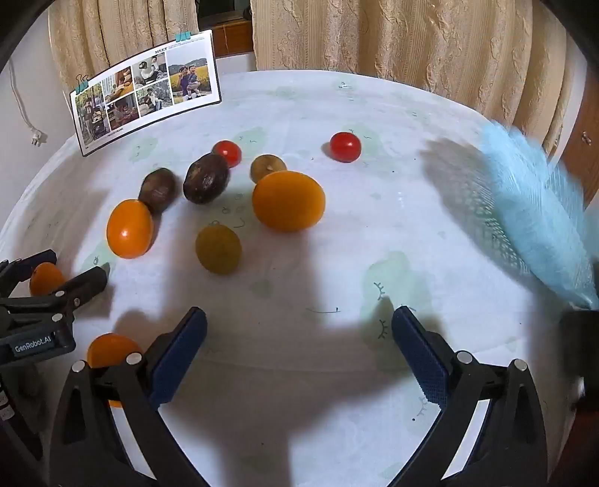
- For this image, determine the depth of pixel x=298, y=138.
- 22.2 centimeters
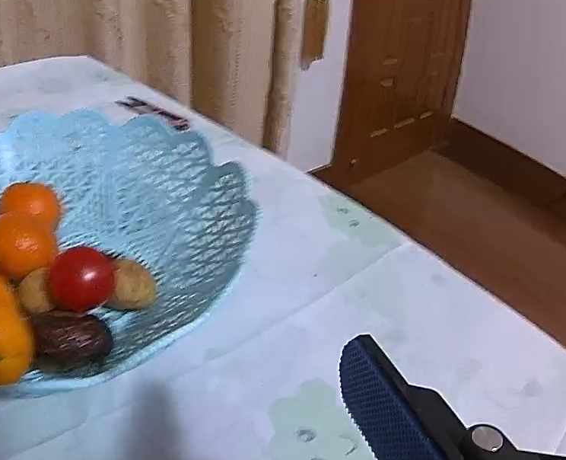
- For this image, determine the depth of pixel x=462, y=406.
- 20.0 centimeters
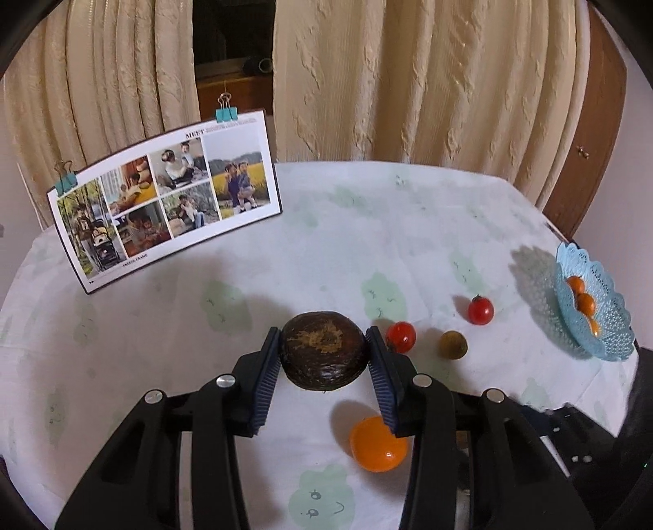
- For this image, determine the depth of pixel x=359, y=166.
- 39.7 centimeters
